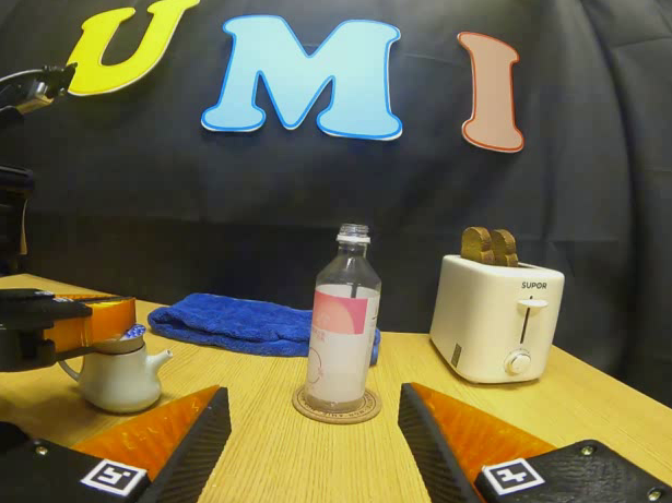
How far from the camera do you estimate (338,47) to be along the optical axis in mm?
550

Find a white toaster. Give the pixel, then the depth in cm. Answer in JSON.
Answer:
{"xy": [495, 315], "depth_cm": 36.1}

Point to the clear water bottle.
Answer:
(343, 332)

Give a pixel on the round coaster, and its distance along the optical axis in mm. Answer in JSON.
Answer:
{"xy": [337, 405], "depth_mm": 300}

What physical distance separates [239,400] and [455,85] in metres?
0.686

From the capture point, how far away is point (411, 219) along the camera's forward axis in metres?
0.592

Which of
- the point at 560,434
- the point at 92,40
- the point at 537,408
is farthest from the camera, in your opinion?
the point at 92,40

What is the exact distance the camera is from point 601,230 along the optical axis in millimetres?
593

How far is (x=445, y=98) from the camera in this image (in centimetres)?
57.7

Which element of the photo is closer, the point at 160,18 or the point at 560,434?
the point at 560,434

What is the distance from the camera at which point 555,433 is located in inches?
9.63

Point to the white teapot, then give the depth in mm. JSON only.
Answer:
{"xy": [120, 378], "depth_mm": 225}

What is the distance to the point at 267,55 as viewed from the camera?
540mm

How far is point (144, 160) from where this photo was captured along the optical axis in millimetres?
539

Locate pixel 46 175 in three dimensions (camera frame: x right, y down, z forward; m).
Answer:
(-0.611, -0.181, 0.522)

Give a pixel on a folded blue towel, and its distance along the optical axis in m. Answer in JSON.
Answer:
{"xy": [231, 321], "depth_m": 0.457}

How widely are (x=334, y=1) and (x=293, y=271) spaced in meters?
0.642

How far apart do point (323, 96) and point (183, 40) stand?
13.24 inches

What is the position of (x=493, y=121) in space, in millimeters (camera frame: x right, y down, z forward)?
(317, -289, 591)

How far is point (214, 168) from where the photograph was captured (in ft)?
1.807

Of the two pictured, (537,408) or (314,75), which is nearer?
(537,408)

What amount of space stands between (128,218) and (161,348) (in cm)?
30.6
